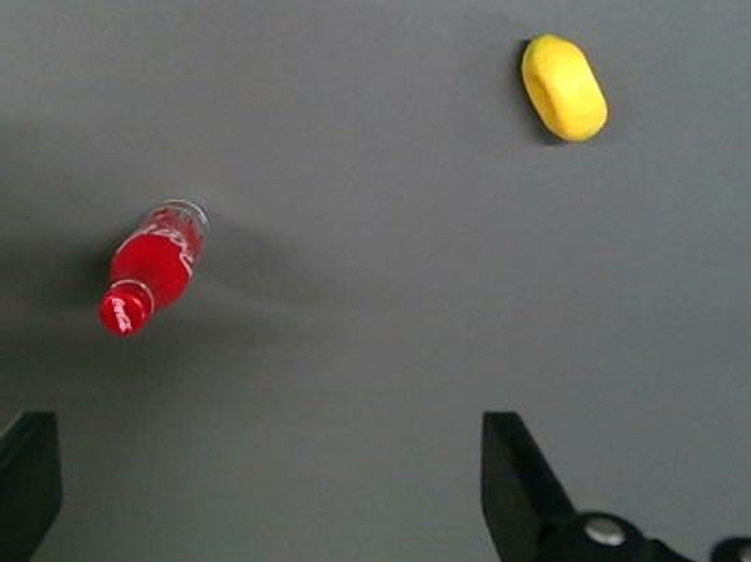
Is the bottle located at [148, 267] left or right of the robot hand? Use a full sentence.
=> For alignment with the bottle located at [148, 267], the direction of travel is left.
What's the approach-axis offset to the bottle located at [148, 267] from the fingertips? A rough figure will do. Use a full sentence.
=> The along-axis distance from the fingertips to the bottle located at [148, 267] works out to 12 inches.
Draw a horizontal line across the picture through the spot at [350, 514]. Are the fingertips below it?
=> No.
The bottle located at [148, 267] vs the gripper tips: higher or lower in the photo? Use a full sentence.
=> In the photo, the bottle located at [148, 267] appears higher than the gripper tips.
